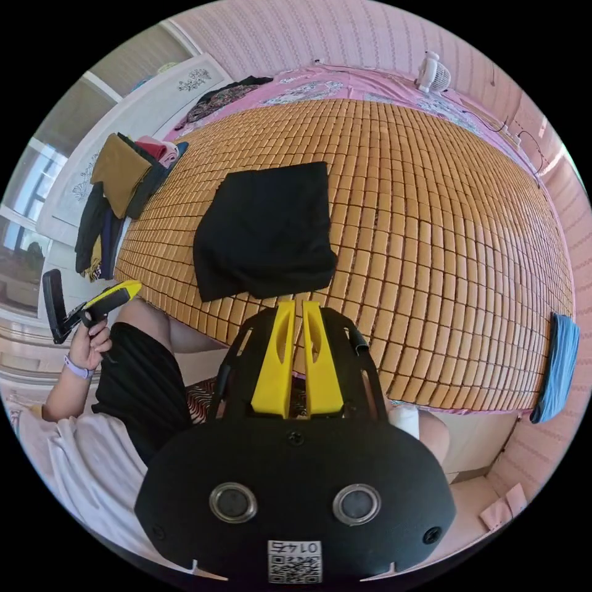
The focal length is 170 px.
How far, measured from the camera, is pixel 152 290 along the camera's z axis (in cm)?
35.5

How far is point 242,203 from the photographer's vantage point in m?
0.312

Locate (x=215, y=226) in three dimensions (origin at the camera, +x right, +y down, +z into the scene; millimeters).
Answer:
(-169, -155, 314)

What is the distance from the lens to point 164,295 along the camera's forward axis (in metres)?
0.338

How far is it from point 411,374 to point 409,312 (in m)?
0.093

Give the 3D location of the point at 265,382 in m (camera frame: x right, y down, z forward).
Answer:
(-0.013, 0.033, 0.066)

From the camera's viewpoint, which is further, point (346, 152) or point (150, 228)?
point (150, 228)

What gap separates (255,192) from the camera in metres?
0.312

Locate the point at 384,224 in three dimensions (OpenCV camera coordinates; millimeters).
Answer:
(145, -128, 250)

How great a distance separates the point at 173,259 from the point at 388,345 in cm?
47.7

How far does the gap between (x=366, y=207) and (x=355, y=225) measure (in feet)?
0.149

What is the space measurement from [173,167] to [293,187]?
0.616 metres

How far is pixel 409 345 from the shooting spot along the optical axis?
217mm

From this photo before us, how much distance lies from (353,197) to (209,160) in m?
0.484

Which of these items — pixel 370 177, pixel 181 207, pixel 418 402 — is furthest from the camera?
pixel 181 207

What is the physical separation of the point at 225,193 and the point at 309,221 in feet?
0.723

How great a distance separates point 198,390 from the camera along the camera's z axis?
39.0 cm

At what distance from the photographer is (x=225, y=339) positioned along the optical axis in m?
0.283

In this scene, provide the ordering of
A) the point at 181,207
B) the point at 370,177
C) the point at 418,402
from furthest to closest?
the point at 181,207 → the point at 370,177 → the point at 418,402

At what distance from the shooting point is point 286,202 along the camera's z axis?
0.293 meters

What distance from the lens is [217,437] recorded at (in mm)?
42

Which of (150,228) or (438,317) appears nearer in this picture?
(438,317)

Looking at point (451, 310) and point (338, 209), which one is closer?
point (451, 310)
